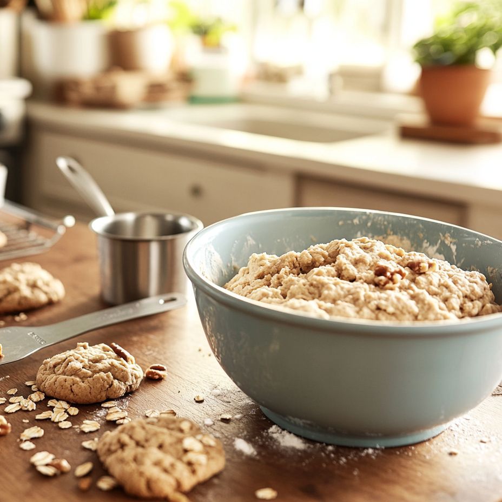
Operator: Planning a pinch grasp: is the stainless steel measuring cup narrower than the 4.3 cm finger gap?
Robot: nope
